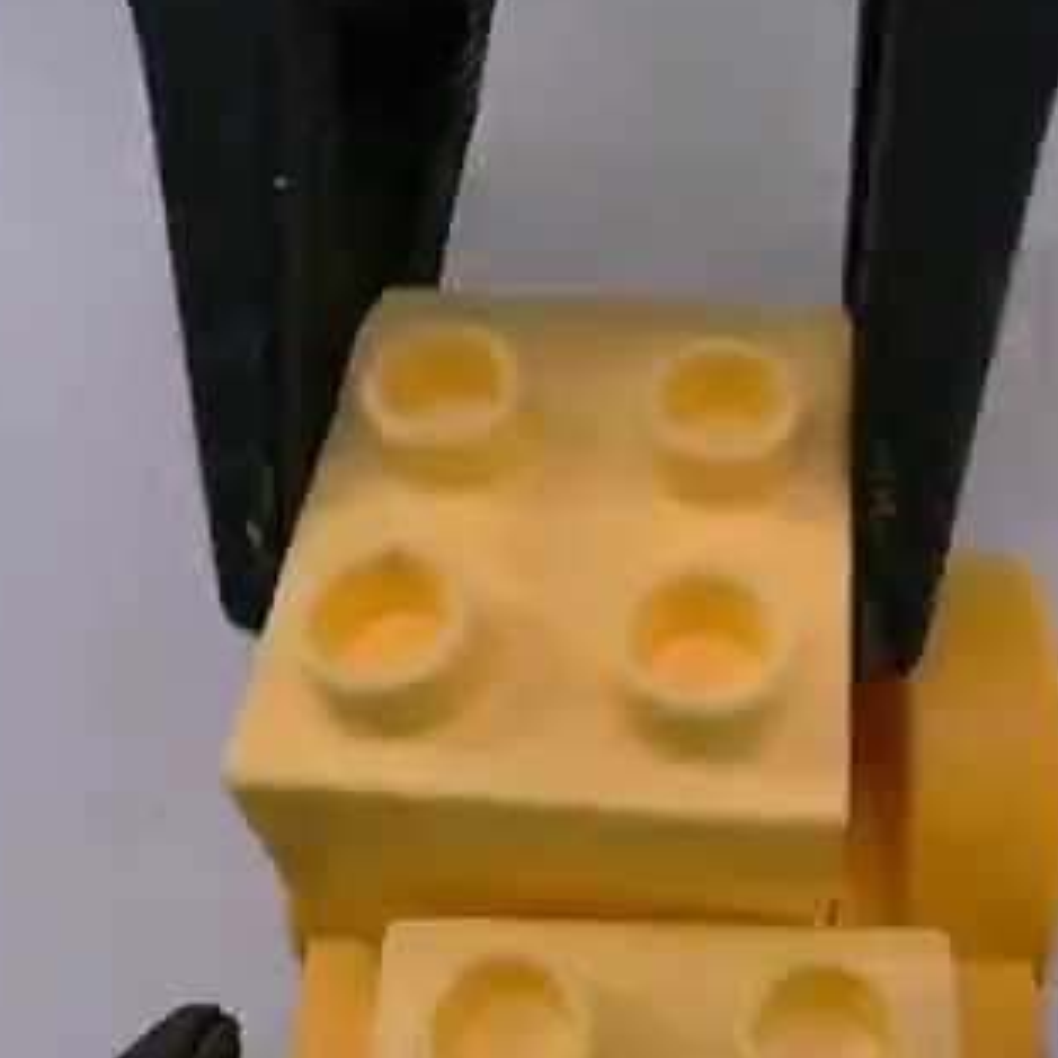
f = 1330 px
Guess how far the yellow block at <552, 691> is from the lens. About 7 cm from the camera.
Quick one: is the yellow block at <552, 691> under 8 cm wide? yes
